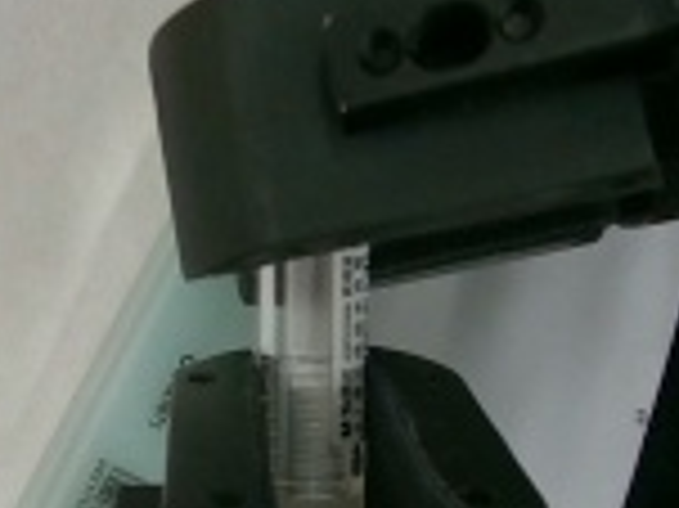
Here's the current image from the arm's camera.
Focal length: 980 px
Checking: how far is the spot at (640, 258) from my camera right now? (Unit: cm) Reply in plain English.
Roughly 19.1 centimetres from the viewpoint.

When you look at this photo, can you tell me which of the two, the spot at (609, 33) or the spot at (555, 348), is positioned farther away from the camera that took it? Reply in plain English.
The spot at (555, 348), it's more distant.

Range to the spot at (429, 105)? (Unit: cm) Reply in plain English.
That's 6.9 centimetres.

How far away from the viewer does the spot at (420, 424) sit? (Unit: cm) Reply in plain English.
I'd estimate 8.1 centimetres.

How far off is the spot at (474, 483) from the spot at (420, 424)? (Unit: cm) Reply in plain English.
Straight line: 0.9 centimetres.

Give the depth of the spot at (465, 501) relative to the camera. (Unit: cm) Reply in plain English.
Estimated at 7.1 centimetres.

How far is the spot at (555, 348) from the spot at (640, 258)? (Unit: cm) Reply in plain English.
2.4 centimetres or so.

